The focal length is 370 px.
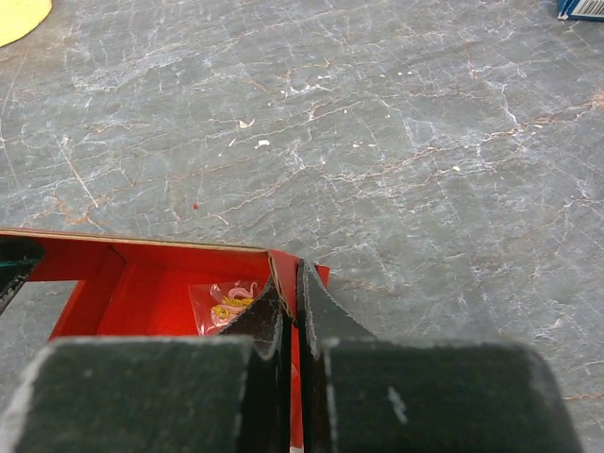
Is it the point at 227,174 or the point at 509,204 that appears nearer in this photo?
the point at 509,204

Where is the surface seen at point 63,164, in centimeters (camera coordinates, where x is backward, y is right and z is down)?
(-27.5, -17.8, -4.7)

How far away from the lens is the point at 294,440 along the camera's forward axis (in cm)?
15.7

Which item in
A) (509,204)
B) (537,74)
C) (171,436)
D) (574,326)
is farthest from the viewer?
(537,74)

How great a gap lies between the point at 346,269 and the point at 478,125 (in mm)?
136

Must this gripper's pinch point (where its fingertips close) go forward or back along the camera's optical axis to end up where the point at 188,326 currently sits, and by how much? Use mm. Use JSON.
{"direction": "forward", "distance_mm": 45}

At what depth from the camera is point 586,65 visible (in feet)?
0.852

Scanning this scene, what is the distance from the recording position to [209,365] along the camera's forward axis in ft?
0.108

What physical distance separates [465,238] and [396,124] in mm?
94

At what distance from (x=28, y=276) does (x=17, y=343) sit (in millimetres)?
90

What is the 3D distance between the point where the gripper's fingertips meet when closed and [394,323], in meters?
0.073

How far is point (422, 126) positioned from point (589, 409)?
7.05 inches

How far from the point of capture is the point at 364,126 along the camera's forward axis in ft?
0.843

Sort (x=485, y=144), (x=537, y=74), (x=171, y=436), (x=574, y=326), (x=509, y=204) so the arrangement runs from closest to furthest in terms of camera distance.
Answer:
1. (x=171, y=436)
2. (x=574, y=326)
3. (x=509, y=204)
4. (x=485, y=144)
5. (x=537, y=74)

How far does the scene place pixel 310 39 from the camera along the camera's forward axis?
0.310m

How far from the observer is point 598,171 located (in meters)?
0.219

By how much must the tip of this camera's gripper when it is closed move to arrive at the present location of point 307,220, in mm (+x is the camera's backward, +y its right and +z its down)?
(-77, 6, -22)

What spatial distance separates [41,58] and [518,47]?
16.42 inches

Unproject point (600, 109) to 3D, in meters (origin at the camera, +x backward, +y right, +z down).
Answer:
(-0.240, 0.198, -0.077)

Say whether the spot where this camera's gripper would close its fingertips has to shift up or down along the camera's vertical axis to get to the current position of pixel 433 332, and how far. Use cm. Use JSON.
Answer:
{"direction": "down", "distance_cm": 3.5}

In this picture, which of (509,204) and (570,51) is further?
(570,51)

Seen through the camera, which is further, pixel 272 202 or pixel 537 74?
pixel 537 74

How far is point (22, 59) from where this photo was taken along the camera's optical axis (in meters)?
0.348

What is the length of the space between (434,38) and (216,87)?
0.179 m

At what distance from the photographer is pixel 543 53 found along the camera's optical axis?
0.271 meters

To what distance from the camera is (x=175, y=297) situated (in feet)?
0.665

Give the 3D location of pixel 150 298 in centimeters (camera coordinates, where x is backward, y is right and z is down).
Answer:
(-20.4, -8.3, 4.0)
